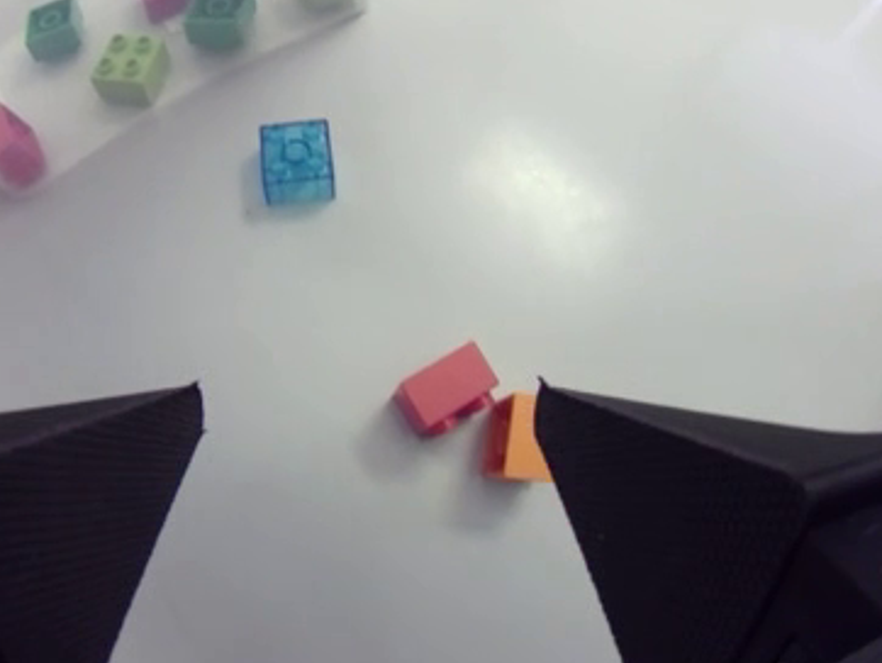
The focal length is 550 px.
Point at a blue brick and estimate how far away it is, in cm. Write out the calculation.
Location: (296, 142)
Edge pixels: (260, 166), (331, 159)
Apparent size = sqrt((331 - 260)^2 + (166 - 159)^2) = 71 px
True size ≈ 3.1 cm
Depth = focal length * true size / apparent size = 550 * 3.1 / 71 = 24.0 cm
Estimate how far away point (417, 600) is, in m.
0.188
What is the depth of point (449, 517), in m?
0.202
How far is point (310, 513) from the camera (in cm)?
20.0
